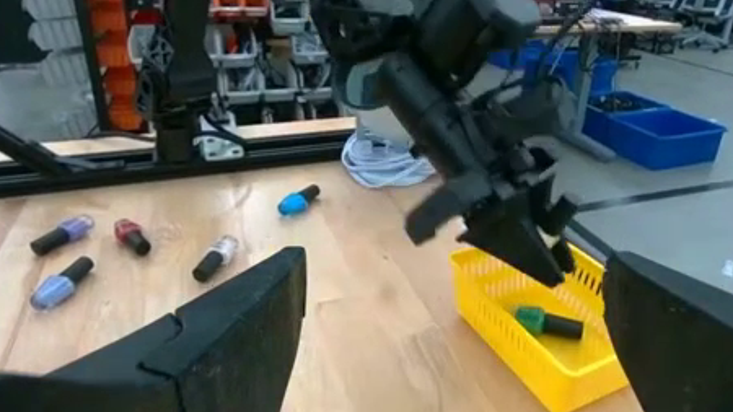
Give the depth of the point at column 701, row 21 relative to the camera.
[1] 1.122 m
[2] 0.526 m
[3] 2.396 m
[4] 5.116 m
[4] 5.116 m
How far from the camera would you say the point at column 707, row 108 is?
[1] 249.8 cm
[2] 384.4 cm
[2] 384.4 cm
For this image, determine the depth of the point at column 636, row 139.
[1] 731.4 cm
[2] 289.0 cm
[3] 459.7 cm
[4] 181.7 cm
[2] 289.0 cm
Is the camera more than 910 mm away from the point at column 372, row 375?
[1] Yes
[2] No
[2] No
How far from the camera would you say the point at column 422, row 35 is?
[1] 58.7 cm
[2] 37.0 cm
[2] 37.0 cm
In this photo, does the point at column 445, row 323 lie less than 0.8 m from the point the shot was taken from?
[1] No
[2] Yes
[2] Yes
